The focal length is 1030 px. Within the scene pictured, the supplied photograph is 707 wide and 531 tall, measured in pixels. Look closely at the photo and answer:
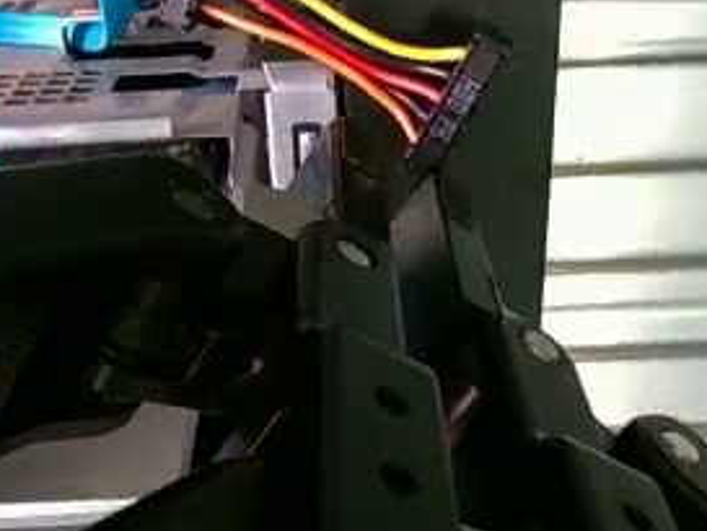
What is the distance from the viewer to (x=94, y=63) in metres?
0.242

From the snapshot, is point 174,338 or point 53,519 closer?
point 174,338

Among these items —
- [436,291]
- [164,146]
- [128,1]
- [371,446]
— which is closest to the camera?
[371,446]

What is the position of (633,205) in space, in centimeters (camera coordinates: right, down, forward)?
(10.2, -2.2, 38.1)

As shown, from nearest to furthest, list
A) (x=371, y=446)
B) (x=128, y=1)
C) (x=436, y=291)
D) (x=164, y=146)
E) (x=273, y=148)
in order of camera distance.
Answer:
1. (x=371, y=446)
2. (x=436, y=291)
3. (x=273, y=148)
4. (x=164, y=146)
5. (x=128, y=1)

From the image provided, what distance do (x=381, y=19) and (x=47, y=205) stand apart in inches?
3.24

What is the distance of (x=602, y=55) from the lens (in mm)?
353

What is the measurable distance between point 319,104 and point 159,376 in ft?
0.258

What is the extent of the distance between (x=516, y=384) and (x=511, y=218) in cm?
7.1

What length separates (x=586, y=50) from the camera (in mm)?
352

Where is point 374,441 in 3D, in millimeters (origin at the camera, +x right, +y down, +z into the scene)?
(2, 15, 88)

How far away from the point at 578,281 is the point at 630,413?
0.068 meters

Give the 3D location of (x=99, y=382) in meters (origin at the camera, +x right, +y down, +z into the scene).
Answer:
(-0.027, 0.012, 0.107)

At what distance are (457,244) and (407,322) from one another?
1.3 cm

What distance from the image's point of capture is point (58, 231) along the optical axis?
97 millimetres

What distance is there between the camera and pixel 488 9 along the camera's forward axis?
16.6 cm

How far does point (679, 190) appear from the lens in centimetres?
37.8

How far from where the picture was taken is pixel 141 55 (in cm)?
25.0

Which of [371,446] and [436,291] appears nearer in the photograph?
[371,446]

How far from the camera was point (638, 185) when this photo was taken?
377 millimetres

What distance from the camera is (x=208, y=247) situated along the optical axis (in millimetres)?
111

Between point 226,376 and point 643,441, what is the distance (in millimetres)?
49

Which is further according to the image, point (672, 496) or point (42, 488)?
point (42, 488)
